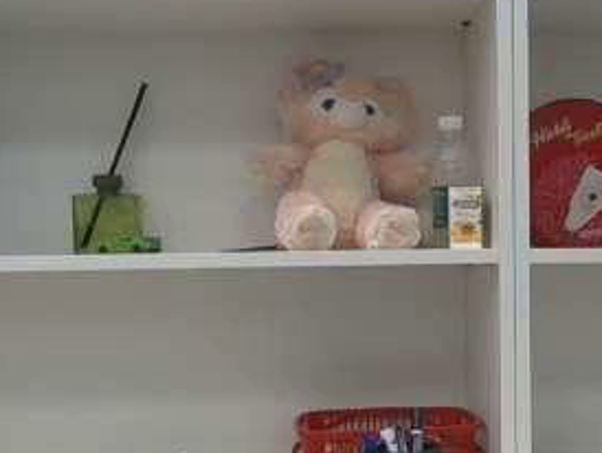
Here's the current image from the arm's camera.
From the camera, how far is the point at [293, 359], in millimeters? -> 1241 millimeters or so.
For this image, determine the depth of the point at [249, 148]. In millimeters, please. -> Depth: 1252 millimeters.
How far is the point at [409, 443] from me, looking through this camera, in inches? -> Close to 39.4 inches.
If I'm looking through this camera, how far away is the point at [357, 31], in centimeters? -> Estimated at 126.1 centimeters.
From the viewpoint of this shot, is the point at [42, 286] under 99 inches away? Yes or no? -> yes
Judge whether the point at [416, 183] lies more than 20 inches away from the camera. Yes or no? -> yes
